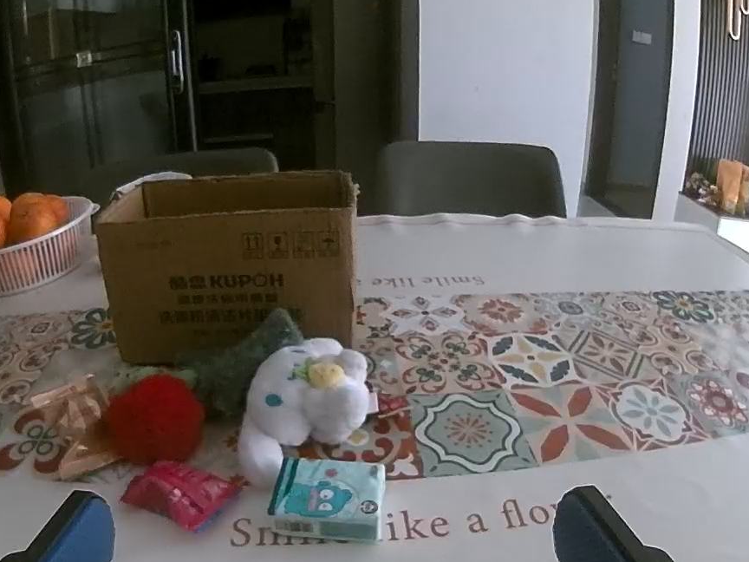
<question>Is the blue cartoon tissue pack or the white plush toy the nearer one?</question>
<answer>the blue cartoon tissue pack</answer>
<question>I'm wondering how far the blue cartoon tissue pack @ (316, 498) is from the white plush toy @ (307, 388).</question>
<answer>about 86 mm</answer>
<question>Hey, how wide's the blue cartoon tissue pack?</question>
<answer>about 71 mm</answer>
